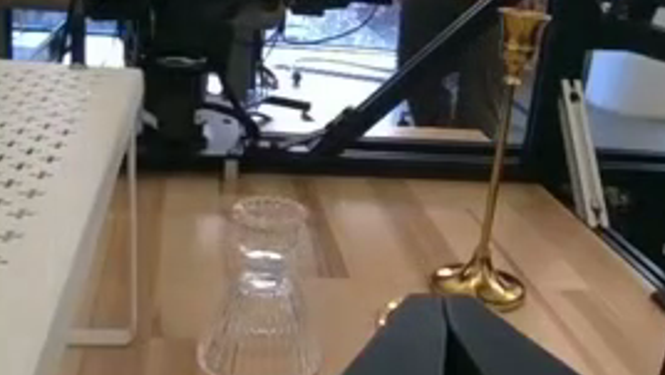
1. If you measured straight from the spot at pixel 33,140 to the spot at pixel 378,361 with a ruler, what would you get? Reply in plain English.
The vector from the spot at pixel 33,140 to the spot at pixel 378,361 has a length of 24.5 centimeters.
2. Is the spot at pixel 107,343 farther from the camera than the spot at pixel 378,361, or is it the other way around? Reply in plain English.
Between the spot at pixel 107,343 and the spot at pixel 378,361, the one lying at greater depth is the spot at pixel 107,343.
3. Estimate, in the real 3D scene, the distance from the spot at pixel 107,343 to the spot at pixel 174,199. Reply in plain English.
Straight-line distance, the spot at pixel 107,343 to the spot at pixel 174,199: 23.2 centimeters.
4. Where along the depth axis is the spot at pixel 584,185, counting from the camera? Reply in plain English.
Looking through the camera, the spot at pixel 584,185 is about 72.9 centimeters away.
